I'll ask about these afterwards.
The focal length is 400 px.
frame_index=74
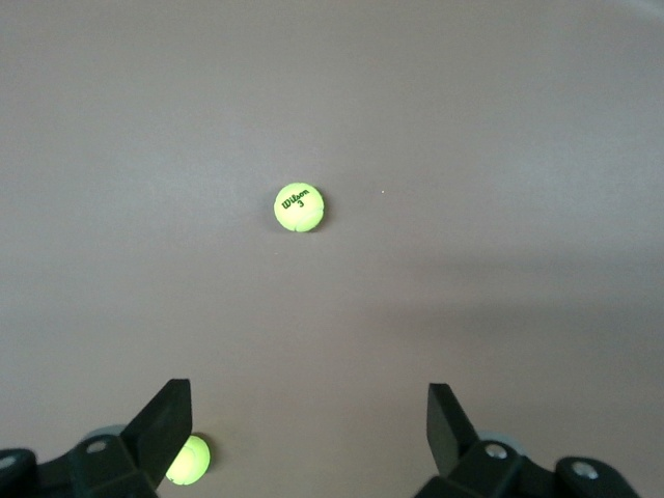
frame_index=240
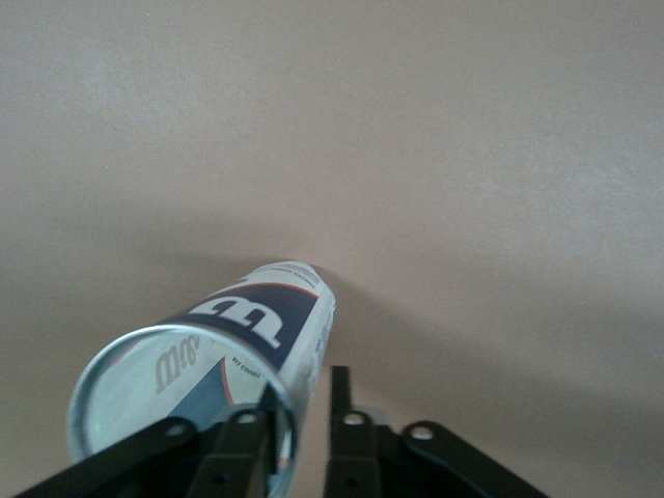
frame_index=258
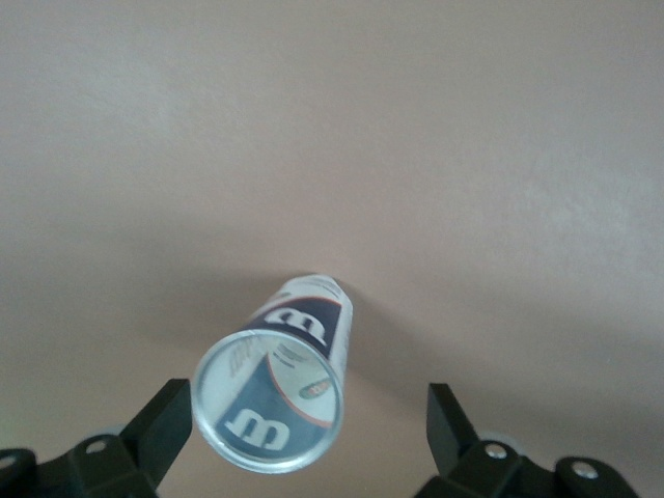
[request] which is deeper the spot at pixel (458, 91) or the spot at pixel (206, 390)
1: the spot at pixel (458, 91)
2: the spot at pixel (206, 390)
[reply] 1: the spot at pixel (458, 91)
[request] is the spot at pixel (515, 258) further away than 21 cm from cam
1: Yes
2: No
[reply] 1: Yes
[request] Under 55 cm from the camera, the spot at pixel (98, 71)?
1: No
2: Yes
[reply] 2: Yes
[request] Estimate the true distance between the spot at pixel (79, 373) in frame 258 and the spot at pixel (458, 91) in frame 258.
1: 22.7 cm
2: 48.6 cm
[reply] 2: 48.6 cm
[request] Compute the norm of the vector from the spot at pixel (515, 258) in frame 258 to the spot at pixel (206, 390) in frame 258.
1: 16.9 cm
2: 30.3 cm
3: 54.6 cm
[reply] 2: 30.3 cm
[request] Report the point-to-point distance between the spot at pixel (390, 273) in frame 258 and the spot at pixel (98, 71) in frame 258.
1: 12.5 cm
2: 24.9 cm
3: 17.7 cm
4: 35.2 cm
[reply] 4: 35.2 cm
